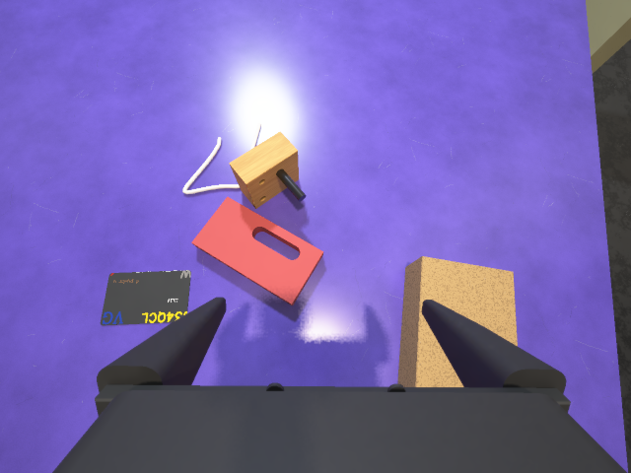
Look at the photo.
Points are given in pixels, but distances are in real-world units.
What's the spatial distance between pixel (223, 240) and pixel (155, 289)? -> roughly 9 cm
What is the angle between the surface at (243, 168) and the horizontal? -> roughly 1 degree
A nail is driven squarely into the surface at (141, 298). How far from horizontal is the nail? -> roughly 90 degrees
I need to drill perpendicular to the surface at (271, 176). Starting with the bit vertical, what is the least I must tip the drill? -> roughly 90 degrees
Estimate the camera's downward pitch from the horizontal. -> roughly 71 degrees
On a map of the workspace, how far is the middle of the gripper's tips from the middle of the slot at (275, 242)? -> roughly 9 cm
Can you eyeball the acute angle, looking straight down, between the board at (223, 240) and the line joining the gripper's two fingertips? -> roughly 30 degrees
